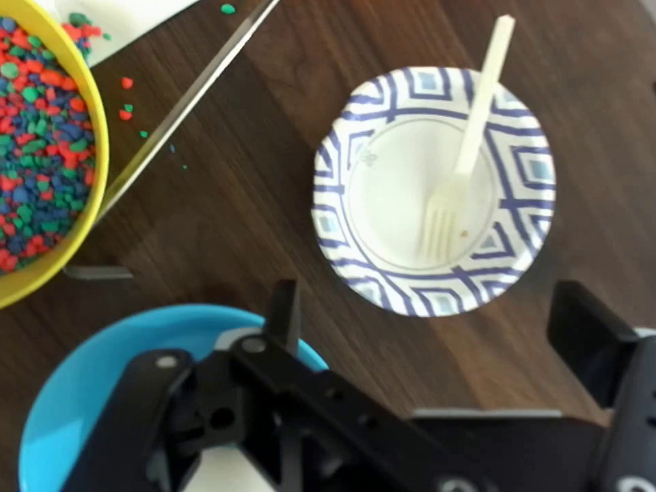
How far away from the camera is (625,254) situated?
1.191 feet

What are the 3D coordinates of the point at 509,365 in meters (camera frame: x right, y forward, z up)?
(0.131, 0.361, -0.086)

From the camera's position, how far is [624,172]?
35.6 centimetres

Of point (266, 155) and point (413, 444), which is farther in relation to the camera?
point (266, 155)

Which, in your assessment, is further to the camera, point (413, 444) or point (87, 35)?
point (87, 35)

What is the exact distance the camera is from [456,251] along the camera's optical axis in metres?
0.339

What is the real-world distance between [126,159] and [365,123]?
0.493 ft

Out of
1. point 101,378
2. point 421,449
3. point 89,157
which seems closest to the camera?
point 421,449

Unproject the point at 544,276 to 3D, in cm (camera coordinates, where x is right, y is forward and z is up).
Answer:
(15.4, 35.7, -2.2)

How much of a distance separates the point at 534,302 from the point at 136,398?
32.0cm

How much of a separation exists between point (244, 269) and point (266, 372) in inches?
8.92

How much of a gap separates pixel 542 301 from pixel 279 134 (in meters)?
0.219

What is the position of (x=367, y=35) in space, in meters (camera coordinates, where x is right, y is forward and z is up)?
(0.025, 0.323, 0.135)

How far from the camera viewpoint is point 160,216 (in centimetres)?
31.8

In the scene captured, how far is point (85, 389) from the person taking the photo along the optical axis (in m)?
0.284

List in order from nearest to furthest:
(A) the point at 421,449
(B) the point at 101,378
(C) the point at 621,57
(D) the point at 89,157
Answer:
(A) the point at 421,449, (D) the point at 89,157, (B) the point at 101,378, (C) the point at 621,57

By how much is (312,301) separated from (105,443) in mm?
253

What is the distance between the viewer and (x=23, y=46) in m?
0.259

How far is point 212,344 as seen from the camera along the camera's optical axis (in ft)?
1.014

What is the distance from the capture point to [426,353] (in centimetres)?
35.2

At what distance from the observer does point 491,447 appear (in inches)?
3.42

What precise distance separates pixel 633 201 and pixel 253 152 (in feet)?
0.889

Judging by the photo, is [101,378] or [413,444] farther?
[101,378]
